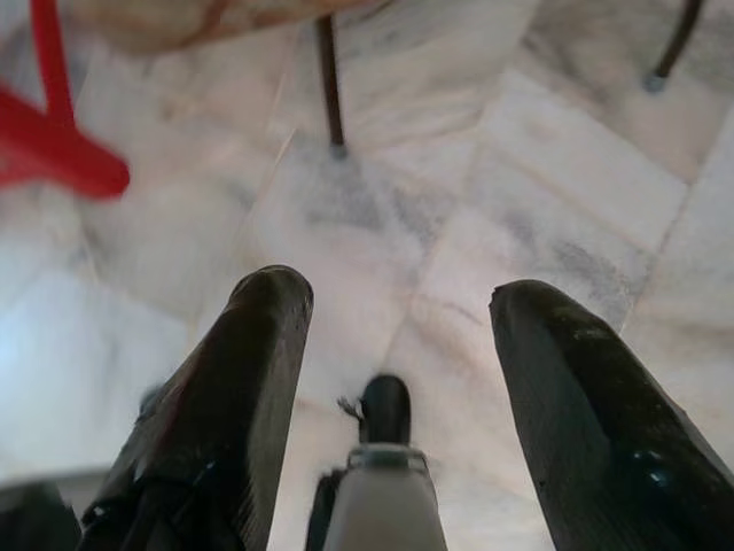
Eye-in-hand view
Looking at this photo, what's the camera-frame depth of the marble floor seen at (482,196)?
68.4 cm
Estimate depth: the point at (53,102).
62.4 cm
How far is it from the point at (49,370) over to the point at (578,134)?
88.0 cm
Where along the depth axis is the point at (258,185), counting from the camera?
70.7 cm
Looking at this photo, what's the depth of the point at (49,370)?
69.7 cm
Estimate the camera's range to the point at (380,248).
68.4 cm
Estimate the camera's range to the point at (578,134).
68.5 cm
